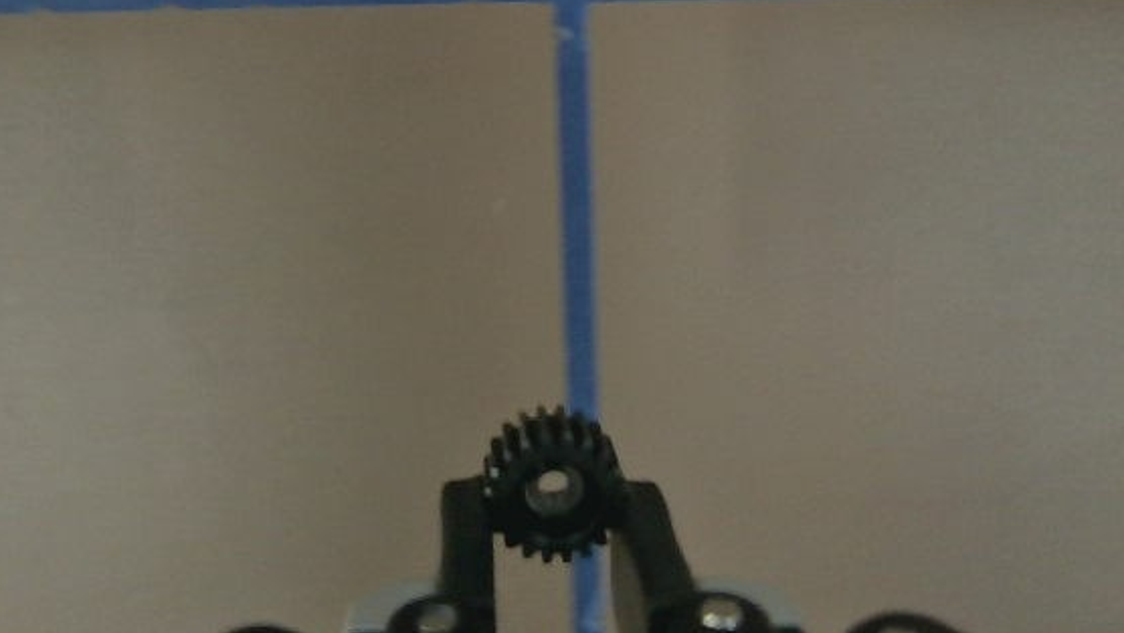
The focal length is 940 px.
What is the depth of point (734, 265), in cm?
28.8
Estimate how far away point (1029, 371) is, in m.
0.299
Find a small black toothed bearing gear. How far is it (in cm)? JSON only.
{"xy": [550, 480], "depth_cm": 15.1}
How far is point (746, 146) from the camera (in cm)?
28.3
